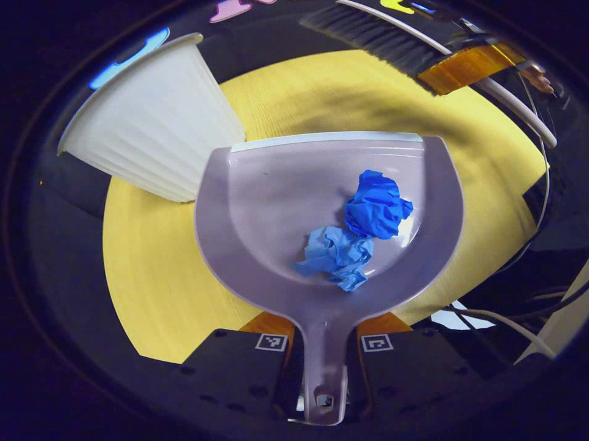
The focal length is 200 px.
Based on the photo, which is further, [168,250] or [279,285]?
[168,250]

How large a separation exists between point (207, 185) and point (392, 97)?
44.1cm

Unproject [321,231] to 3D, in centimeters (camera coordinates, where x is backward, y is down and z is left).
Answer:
(-14.5, 0.9, -2.0)

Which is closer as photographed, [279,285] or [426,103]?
[279,285]

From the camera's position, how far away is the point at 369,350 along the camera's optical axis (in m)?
0.06

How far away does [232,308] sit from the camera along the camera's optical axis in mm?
283

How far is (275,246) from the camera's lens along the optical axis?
0.496 feet

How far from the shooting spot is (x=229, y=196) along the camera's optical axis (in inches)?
6.42

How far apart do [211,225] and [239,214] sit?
2.7cm

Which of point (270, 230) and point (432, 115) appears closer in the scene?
point (270, 230)

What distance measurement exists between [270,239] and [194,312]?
11.63 inches

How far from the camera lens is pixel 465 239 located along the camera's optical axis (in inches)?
9.57

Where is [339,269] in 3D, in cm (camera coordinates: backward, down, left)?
(-13.5, 4.1, -3.2)

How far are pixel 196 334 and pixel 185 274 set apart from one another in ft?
0.47

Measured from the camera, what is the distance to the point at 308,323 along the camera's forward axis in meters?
0.10

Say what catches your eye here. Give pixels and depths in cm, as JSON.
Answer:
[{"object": "round yellow wooden table", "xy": [165, 269], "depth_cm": 34.1}]

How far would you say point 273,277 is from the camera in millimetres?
140

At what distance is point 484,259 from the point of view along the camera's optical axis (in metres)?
0.22
